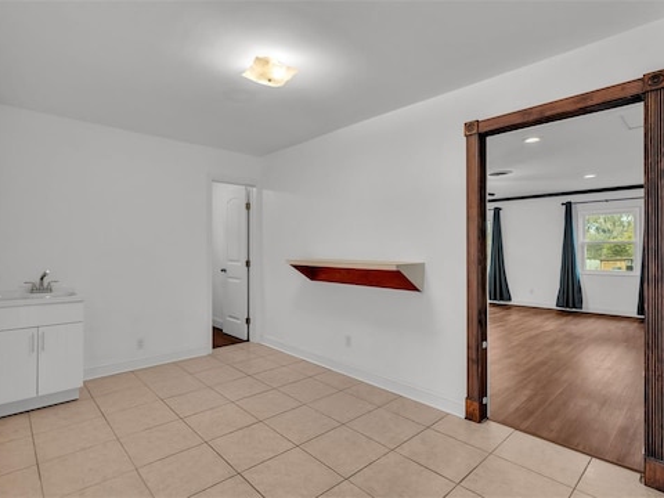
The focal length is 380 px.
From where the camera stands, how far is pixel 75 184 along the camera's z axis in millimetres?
3507

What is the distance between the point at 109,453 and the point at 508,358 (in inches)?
164

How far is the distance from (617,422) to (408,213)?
219 centimetres

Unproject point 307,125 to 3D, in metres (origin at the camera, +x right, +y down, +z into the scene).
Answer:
(-0.25, -1.23, 3.76)

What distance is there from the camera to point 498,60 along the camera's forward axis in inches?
100

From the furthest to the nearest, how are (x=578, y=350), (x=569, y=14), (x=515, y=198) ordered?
1. (x=515, y=198)
2. (x=578, y=350)
3. (x=569, y=14)

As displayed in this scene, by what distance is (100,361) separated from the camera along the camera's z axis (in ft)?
11.9

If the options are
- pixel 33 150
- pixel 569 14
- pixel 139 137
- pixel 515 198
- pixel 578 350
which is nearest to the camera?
pixel 569 14

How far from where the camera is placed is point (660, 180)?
2.14 meters

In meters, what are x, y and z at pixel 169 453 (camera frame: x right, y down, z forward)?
(-1.03, 1.29, 2.33)

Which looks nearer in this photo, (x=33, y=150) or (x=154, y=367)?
(x=33, y=150)

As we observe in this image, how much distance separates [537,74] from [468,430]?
8.15 ft

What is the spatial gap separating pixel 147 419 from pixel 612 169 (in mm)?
6726

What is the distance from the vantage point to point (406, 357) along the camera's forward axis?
333 centimetres

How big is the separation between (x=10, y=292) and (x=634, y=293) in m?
9.42

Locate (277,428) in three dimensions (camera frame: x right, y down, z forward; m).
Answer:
(-0.40, 1.28, 2.68)

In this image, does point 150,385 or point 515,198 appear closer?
point 150,385

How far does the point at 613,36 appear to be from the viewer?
2.30m

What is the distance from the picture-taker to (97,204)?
11.9ft

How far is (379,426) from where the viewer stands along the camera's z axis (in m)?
2.76

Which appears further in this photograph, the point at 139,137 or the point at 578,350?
the point at 578,350

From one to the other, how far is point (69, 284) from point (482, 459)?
3.71m

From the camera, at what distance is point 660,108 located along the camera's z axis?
7.03 ft
